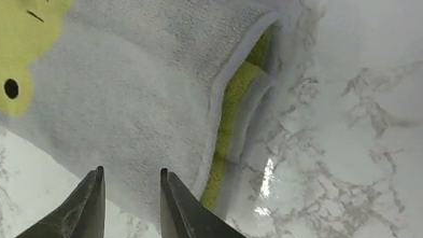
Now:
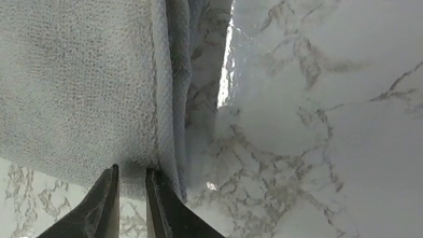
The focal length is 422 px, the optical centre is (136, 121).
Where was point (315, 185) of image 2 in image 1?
[383, 207]
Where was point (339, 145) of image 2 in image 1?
[401, 178]
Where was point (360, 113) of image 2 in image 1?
[416, 156]
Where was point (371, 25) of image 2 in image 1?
out of view
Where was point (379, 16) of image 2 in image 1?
out of view
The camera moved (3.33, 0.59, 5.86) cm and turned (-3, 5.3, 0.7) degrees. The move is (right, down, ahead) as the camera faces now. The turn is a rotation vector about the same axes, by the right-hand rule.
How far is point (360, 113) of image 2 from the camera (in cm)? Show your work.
Same point in image 1: (416, 156)
Lens distortion: small
Corrected for the turn = (416, 156) rotated by (3, -5.3, -0.7) degrees = (362, 130)
Parallax in y = 130 − 113 = 17 px
Pixels from centre = 130 − 121 = 9 px
Depth = (focal length × move down − pixels from centre × move ahead) ÷ parallax = (422 × 0.59 − 9 × 5.86) ÷ 17 = (248.98 − 52.74) ÷ 17 = 196.24 ÷ 17 = 11.5 cm
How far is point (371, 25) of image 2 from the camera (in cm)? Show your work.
Same point in image 1: out of view, so can't triangulate
Depth ≈ 11.2 cm
